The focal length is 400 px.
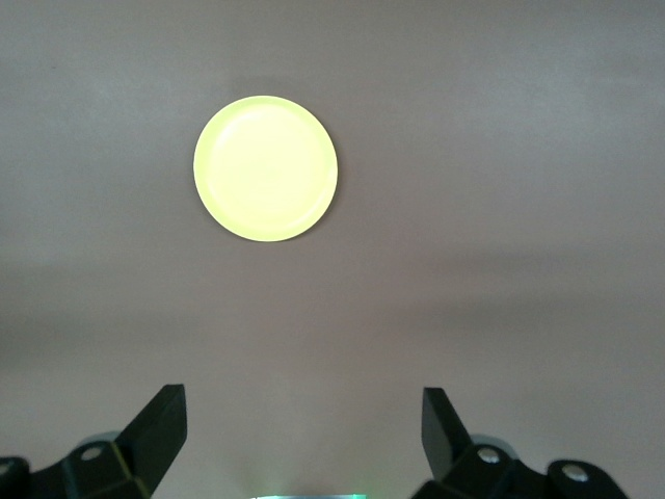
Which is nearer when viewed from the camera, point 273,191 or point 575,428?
point 273,191

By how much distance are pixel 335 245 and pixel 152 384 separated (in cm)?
34.6

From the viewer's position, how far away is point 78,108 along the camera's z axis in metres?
0.52

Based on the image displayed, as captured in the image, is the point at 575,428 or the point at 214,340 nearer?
the point at 214,340

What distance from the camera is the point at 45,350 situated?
1.917 ft

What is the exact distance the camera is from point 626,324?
59.5 cm

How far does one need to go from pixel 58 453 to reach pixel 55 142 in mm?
473

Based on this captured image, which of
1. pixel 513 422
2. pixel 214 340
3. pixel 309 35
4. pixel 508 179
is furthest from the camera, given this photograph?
pixel 513 422

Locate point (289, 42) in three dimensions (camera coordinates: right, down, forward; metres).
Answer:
(-0.058, -0.263, 0.504)

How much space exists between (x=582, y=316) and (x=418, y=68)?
16.85 inches

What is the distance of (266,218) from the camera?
0.55 m

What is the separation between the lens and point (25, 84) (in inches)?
19.97

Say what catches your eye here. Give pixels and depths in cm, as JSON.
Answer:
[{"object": "yellow plate", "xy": [266, 168], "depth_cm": 53.2}]

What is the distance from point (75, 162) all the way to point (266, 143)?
0.26 meters

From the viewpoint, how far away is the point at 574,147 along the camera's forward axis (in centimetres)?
53.8

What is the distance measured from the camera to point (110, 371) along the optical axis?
594mm

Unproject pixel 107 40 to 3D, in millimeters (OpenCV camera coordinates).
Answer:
(-285, -265, 499)

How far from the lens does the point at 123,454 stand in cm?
11.2
